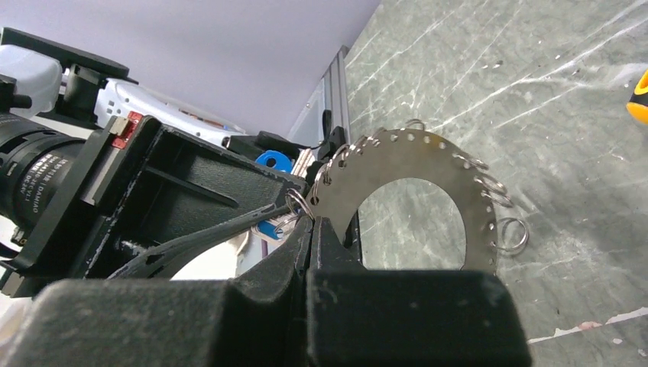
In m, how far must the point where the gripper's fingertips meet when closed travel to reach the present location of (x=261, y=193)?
0.038

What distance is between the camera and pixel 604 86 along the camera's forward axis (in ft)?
0.614

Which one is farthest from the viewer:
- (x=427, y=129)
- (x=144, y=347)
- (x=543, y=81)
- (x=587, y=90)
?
(x=427, y=129)

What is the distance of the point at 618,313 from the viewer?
0.153 meters

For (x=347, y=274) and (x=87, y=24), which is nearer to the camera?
(x=347, y=274)

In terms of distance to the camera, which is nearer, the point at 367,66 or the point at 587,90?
the point at 587,90

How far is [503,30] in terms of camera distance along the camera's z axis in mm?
270

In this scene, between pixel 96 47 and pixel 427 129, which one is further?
pixel 96 47

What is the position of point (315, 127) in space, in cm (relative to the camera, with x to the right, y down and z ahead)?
(-2.6, -10.2, 61.8)

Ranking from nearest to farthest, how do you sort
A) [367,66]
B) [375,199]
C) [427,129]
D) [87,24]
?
[427,129] < [375,199] < [367,66] < [87,24]

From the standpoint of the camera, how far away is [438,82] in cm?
32.8

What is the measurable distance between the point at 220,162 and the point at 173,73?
0.580 m

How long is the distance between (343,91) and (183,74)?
337 mm

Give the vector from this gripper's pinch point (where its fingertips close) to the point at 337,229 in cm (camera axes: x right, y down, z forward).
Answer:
(0.9, 0.4, 0.7)

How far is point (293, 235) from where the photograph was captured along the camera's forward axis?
11.7cm

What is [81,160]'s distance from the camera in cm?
15.5

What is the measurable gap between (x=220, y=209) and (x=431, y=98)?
0.807 ft

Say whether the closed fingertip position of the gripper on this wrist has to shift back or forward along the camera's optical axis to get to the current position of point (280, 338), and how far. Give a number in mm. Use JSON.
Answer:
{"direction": "back", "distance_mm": 95}

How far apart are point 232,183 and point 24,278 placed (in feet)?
0.308

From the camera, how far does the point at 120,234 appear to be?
161 mm

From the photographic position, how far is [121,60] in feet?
2.077

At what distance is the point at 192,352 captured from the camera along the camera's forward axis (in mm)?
29

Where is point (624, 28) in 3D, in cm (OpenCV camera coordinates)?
(16.7, -8.7, 18.7)

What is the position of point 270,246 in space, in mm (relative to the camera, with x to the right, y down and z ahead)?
(-119, 129, 661)

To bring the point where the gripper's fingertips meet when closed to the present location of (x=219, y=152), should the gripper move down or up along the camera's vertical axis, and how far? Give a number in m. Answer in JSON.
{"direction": "up", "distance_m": 0.034}

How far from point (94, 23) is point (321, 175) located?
649 millimetres

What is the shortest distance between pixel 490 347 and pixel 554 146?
0.714 feet
